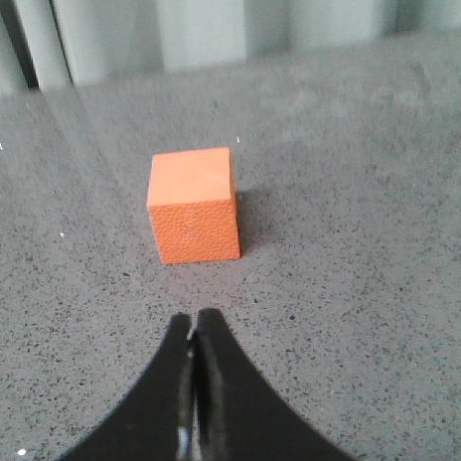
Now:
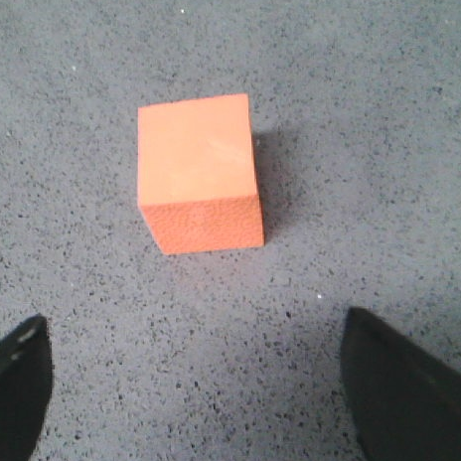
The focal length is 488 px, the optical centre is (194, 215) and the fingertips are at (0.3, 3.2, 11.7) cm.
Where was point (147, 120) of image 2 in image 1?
[159, 161]
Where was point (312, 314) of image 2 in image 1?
[274, 300]
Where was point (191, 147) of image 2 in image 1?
[187, 174]
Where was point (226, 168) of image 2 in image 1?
[210, 184]
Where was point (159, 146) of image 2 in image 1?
[165, 174]
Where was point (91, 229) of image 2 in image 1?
[108, 249]
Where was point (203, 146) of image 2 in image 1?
[196, 173]
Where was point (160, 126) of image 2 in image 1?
[168, 164]
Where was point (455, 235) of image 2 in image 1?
[384, 251]
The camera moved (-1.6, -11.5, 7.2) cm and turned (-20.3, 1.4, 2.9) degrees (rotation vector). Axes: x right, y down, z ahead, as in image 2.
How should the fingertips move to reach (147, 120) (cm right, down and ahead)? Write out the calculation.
Same point in image 1: (159, 161)
Lens distortion: small
Corrected for the turn = (159, 161) rotated by (20.3, -1.4, -2.9) degrees = (135, -27)
Shift in y = -27 - 120 = -147 px
Pixels from centre = -27 - 215 = -242 px
Depth = (focal length * move down - pixels from centre * move ahead) / shift = (488 * (-11.5) - (-242) * 7.2) / (-147) = (-5612 - (-1742.4)) / (-147) = -3869.6 / (-147) = 26.3 cm
Right of the camera = (x - centre x) * depth / focal length = (147 - 194) * 26.3 / 488 = -2.5 cm
Down from the camera = (y - centre y) * depth / focal length = (120 - 215) * 26.3 / 488 = -5.1 cm
From the fingertips = (right, down, depth) - fingertips = (-2.5, -5.1, 26.3) - (0.3, 3.2, 11.7) = (-2.8, -8.3, 14.6) cm
Between the fingers? no
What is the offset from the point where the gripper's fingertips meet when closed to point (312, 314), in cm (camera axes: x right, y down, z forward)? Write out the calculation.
Same point in image 1: (274, 300)
Lens distortion: small
Corrected for the turn = (274, 300) rotated by (20.3, -1.4, -2.9) degrees = (262, 121)
Shift in y = 121 - 314 = -193 px
Pixels from centre = 121 - 215 = -94 px
Depth = (focal length * move down - pixels from centre * move ahead) / shift = (488 * (-11.5) - (-94) * 7.2) / (-193) = (-5612 - (-676.8)) / (-193) = -4935.2 / (-193) = 25.6 cm
Right of the camera = (x - centre x) * depth / focal length = (312 - 194) * 25.6 / 488 = 6.2 cm
Down from the camera = (y - centre y) * depth / focal length = (314 - 215) * 25.6 / 488 = 5.2 cm
From the fingertips = (right, down, depth) - fingertips = (6.2, 5.2, 25.6) - (0.3, 3.2, 11.7) = (5.9, 2.0, 13.9) cm
Between the fingers? no
